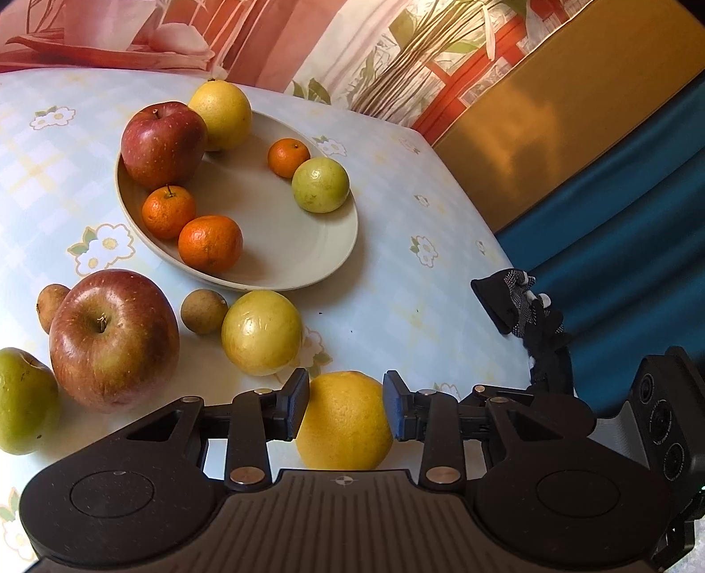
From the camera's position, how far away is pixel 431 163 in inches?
20.80

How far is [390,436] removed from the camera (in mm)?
152

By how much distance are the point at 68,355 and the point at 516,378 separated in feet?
1.34

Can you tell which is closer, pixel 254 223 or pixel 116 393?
pixel 116 393

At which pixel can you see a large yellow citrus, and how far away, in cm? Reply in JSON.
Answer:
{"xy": [345, 425], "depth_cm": 14.3}

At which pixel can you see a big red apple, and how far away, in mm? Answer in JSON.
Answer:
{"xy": [114, 340], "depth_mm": 101}

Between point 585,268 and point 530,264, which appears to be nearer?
point 585,268

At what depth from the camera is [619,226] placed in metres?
0.53

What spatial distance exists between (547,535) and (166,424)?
0.10 meters

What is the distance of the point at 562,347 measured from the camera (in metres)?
0.40

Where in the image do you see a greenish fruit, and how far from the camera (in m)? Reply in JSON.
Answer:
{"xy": [320, 185], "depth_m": 0.250}

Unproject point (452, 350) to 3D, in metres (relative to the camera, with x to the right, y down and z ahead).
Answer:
(0.095, 0.060, 0.304)

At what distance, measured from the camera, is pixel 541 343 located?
0.39 metres

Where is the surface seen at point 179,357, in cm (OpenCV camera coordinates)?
(-9.6, 3.9, 16.6)

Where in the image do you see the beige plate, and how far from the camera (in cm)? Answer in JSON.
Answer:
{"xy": [334, 247], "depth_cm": 26.0}

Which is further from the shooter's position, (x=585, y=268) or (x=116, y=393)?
(x=585, y=268)

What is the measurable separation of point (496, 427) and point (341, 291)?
19.3cm

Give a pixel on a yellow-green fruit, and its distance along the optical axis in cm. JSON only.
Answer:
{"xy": [263, 332], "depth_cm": 16.1}

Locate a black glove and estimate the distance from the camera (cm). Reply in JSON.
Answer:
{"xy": [521, 305], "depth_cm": 40.4}

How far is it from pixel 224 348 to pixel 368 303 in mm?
136

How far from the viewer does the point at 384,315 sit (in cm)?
27.7

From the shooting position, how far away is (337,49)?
44.4 centimetres

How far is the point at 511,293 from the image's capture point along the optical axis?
1.298 feet
